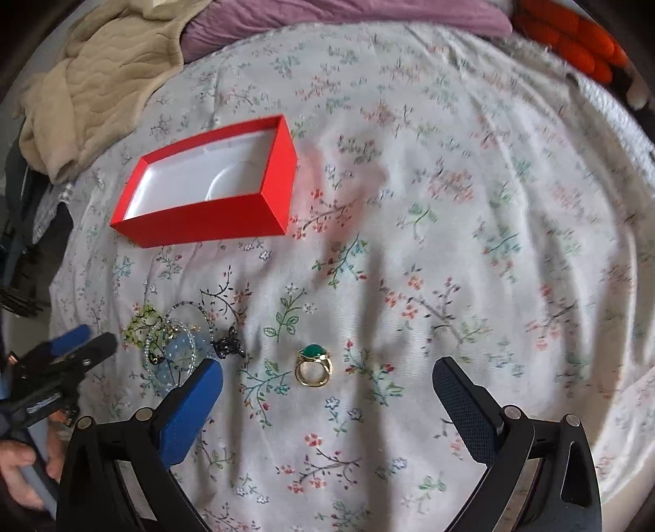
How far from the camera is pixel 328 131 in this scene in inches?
8.94

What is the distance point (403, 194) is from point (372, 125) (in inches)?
3.85

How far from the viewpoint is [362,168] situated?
0.208 metres

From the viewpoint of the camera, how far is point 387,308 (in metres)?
0.166

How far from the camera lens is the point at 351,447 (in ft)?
0.485

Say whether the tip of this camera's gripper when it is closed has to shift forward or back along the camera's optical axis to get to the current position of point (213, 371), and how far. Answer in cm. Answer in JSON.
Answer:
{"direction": "back", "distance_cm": 3.1}

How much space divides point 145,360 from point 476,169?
0.363 metres

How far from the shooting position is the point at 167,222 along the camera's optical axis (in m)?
0.178

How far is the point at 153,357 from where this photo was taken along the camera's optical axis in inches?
7.43

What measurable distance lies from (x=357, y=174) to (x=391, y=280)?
0.341 feet

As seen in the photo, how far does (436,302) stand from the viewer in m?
0.163

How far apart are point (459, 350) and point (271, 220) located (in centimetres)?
16.3

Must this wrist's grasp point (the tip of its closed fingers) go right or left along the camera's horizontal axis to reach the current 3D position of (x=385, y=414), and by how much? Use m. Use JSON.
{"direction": "right", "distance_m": 0.035}

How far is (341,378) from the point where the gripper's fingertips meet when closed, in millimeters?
45

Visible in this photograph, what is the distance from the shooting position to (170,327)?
0.195 m

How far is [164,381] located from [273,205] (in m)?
0.181

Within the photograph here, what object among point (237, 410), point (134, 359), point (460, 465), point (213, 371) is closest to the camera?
point (213, 371)

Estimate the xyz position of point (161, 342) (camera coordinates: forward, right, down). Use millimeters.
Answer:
(193, -154, 50)

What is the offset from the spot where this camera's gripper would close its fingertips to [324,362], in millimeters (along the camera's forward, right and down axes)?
(32, -4, 13)

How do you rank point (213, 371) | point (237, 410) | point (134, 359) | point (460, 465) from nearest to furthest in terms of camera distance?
point (213, 371) < point (460, 465) < point (237, 410) < point (134, 359)

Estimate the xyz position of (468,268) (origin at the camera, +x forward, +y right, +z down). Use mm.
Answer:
(165, 103, -14)

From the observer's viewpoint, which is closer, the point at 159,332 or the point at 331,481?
the point at 331,481

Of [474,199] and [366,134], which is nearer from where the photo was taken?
[474,199]

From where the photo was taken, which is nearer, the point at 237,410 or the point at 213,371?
the point at 213,371

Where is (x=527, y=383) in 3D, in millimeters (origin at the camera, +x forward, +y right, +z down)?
(131, 144, 70)

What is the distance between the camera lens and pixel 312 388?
0.165m
